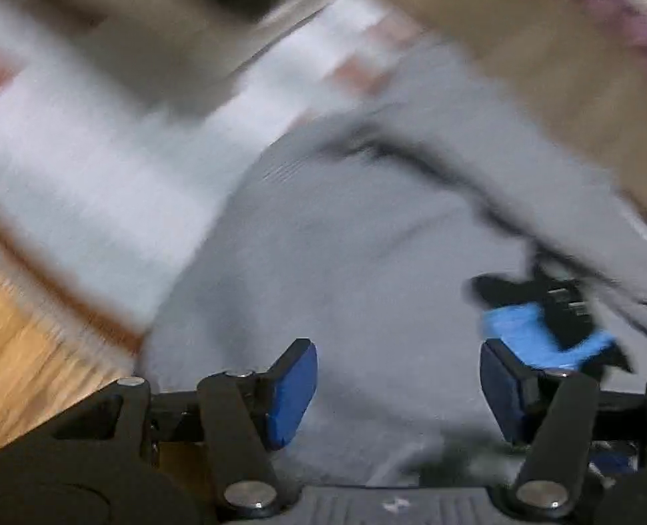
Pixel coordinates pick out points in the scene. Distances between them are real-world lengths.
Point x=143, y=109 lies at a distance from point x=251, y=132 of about 8 centimeters.
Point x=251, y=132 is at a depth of 33 centimeters.
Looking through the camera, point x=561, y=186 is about 50 centimeters away.
